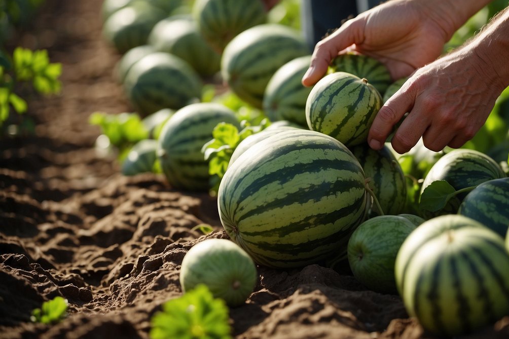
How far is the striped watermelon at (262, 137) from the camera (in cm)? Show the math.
Endpoints: (228, 165), (301, 128)
Physical span ≈ 41.2 cm
Span in the image = √((301 − 228)² + (165 − 128)²) = 82 px
Focal length ≈ 620 px
Depth = focal length × physical span / span in the image = 620 × 41.2 / 82 = 311.5 cm
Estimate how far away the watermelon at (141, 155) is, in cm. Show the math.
Endpoints: (142, 139), (142, 172)
Physical span ≈ 26.0 cm
Span in the image = 172 − 139 = 33 px
Depth = focal length × physical span / span in the image = 620 × 26.0 / 33 = 488.5 cm
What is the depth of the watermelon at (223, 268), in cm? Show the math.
Endpoints: (179, 272), (257, 272)
Physical span ≈ 29.4 cm
Span in the image = 257 − 179 = 78 px
Depth = focal length × physical span / span in the image = 620 × 29.4 / 78 = 233.7 cm
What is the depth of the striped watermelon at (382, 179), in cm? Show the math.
Endpoints: (364, 143), (398, 214)
Physical span ≈ 39.9 cm
Span in the image = √((398 − 364)² + (214 − 143)²) = 79 px
Depth = focal length × physical span / span in the image = 620 × 39.9 / 79 = 313.1 cm
